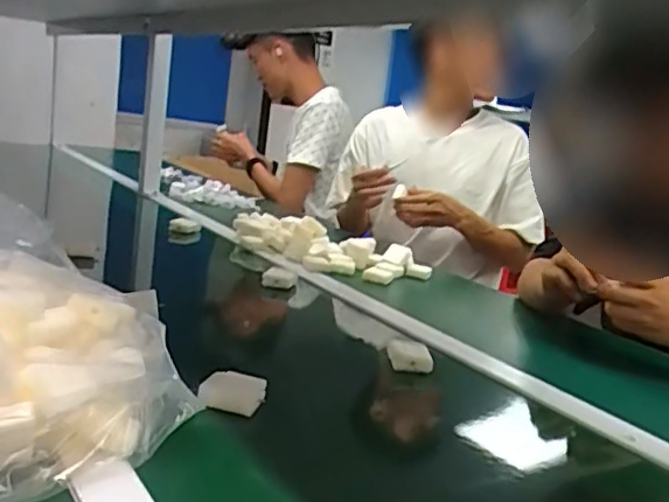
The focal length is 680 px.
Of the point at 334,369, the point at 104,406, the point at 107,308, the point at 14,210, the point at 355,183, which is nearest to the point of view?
the point at 104,406

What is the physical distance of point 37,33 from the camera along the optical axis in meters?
1.998

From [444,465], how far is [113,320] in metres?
1.365

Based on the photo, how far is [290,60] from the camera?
173.2cm

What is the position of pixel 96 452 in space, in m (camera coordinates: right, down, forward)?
(-0.155, 0.131, 0.441)

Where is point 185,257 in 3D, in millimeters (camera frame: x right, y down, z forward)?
(-278, 12, 1259)

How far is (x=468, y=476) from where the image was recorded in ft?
5.598

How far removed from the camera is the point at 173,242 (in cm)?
117.9

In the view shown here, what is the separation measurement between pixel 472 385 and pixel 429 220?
0.417m

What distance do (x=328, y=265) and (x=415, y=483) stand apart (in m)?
0.934

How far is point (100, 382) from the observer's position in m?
0.423

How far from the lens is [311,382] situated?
6.083 feet

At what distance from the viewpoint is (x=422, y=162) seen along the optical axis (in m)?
1.306

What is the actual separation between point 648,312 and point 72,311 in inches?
23.91

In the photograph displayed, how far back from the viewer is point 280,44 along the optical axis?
1.626 metres

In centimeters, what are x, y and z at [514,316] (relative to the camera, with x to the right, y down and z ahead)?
(26.9, 9.9, 101.2)

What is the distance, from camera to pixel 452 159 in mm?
1338

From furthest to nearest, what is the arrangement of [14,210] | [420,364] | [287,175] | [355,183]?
[287,175] → [355,183] → [14,210] → [420,364]

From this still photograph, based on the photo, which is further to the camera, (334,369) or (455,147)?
(334,369)

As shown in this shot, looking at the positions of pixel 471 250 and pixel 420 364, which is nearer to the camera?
pixel 420 364

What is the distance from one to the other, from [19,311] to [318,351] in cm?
143.2

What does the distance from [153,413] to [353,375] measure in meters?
1.370
